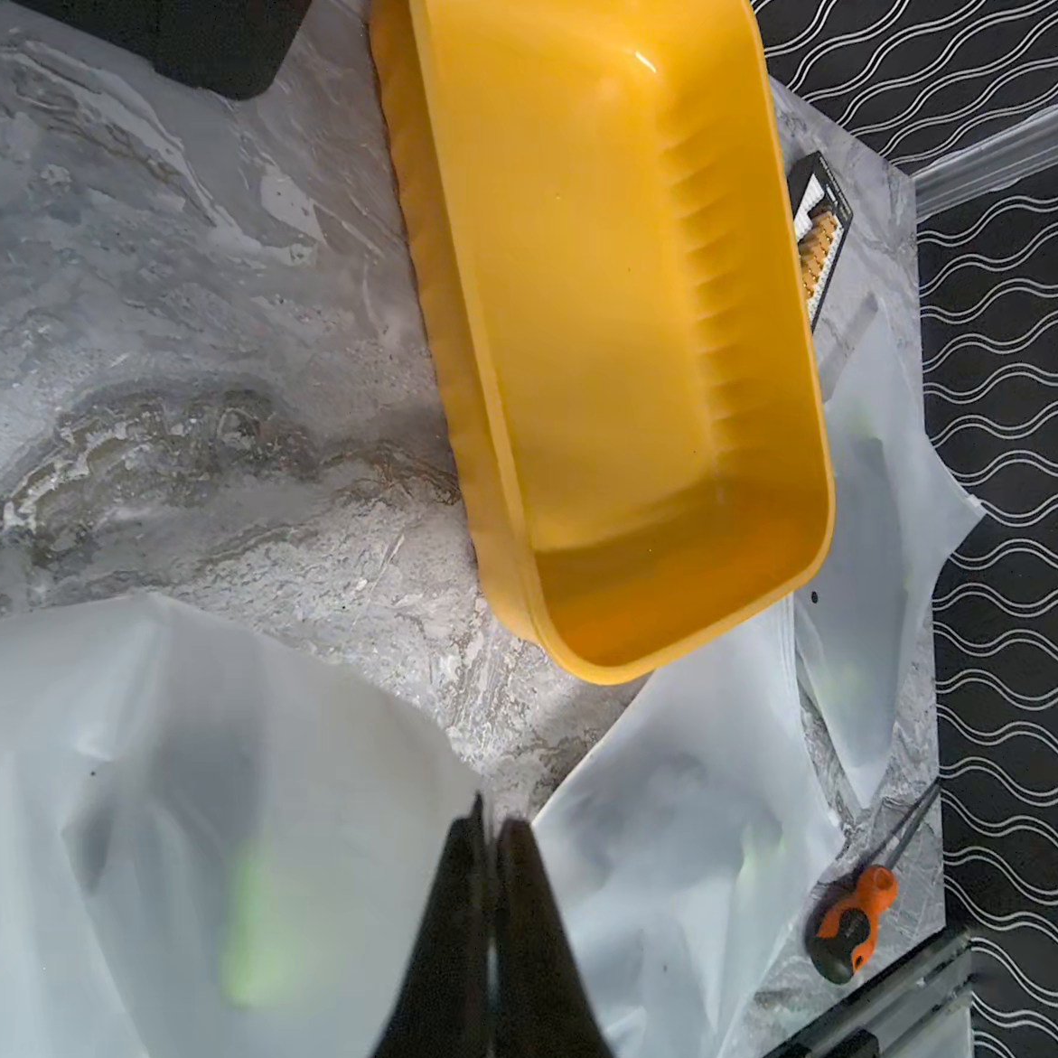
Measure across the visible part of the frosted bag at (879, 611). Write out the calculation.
Actual size: about 36.7 cm
Edge pixels: (851, 785), (915, 390)
Size in the image = sqrt((915 - 851)^2 + (785 - 390)^2) = 400 px
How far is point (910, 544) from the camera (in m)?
0.589
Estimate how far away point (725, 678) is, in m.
0.413
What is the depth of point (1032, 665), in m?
0.580
